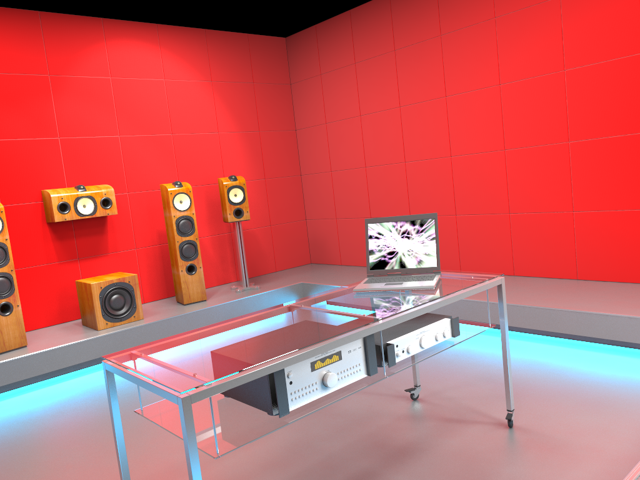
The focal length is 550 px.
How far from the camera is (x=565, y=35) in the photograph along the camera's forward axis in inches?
152

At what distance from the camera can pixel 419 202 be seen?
16.5 ft

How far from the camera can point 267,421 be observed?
5.47 ft

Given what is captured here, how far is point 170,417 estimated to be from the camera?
1780 millimetres

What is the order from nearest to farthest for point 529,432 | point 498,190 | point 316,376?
point 316,376 < point 529,432 < point 498,190

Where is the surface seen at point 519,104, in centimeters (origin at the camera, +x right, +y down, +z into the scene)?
(150, -102, 417)

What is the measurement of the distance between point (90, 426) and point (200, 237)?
259 cm

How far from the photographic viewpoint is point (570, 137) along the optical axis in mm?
3932

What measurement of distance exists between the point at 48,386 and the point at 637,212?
4.12m

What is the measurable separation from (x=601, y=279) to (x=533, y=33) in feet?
6.00

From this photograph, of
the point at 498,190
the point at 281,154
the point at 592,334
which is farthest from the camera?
the point at 281,154

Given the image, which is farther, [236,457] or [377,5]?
[377,5]

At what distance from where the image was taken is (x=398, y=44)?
4921 mm

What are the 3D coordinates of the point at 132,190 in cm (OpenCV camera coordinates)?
(-167, -44, 491)

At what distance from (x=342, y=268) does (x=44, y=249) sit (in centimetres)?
277

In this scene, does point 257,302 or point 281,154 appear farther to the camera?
point 281,154

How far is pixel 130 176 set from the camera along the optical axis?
490cm

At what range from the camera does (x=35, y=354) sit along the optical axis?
3677 mm

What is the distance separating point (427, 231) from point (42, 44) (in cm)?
364

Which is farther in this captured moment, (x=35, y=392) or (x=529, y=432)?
(x=35, y=392)

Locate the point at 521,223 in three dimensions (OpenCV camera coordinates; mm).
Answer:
(1567, -129, 4308)

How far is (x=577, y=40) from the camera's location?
12.5 feet

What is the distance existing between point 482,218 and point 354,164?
59.7 inches
